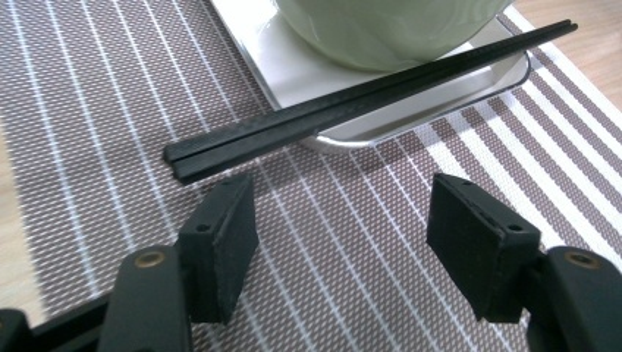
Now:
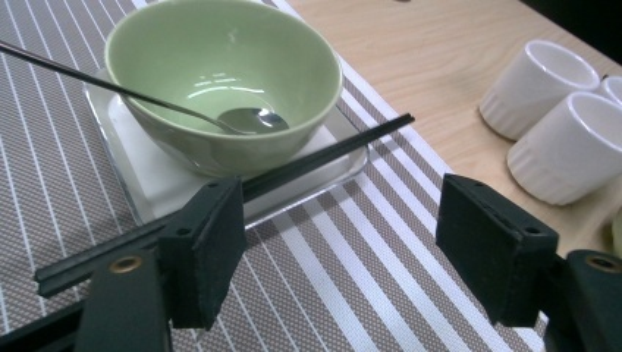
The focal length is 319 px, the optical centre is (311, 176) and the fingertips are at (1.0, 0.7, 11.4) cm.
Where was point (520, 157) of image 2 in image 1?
out of view
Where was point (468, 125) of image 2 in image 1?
[616, 50]
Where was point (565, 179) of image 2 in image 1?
out of view
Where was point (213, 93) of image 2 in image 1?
out of view
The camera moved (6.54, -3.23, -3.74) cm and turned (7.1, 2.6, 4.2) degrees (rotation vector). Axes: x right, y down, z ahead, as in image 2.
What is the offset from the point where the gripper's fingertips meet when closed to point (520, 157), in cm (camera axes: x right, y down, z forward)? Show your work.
In image 1: out of view, so can't triangulate
Estimated depth ~ 25.4 cm
Right of the camera ~ 16.8 cm
Down from the camera ~ -1.5 cm
From the fingertips = (right, down, depth) - fingertips = (16.8, -1.5, 25.4) - (1.0, 0.7, 11.4) = (15.8, -2.2, 14.0) cm
Is that point where the fingertips would close? no
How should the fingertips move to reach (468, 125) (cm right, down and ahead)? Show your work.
In image 1: (616, 50)
Lens distortion: small
Corrected for the turn = (616, 50) rotated by (-7.1, -2.6, -4.2) degrees = (570, 78)
Disparity in x = 570 - 468 = 102 px
Pixels from centre = 570 - 311 = 259 px
Depth = (focal length * move right - pixels from centre * move ahead) / disparity = (319 * 6.54 - 259 * (-3.74)) / 102 = (2086.26 - (-968.66)) / 102 = 3054.92 / 102 = 30.0 cm
Right of the camera = (x - centre x) * depth / focal length = (468 - 311) * 30.0 / 319 = 14.8 cm
Down from the camera = (y - centre y) * depth / focal length = (125 - 176) * 30.0 / 319 = -4.8 cm
From the fingertips = (right, down, depth) - fingertips = (14.8, -4.8, 30.0) - (1.0, 0.7, 11.4) = (13.8, -5.5, 18.6) cm
Is that point where the fingertips would close? no
